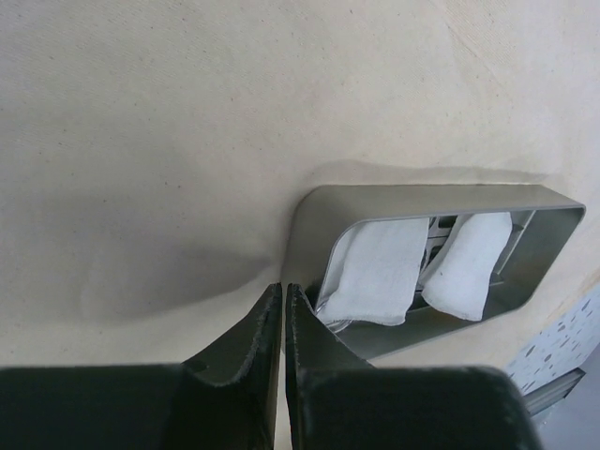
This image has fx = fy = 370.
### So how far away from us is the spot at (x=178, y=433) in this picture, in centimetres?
3.2

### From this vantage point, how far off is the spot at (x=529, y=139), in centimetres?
20.8

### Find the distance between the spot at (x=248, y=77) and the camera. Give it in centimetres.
11.5

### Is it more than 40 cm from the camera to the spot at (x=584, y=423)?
Yes

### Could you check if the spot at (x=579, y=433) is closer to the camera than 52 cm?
No

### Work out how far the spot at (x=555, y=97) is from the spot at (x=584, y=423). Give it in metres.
0.808

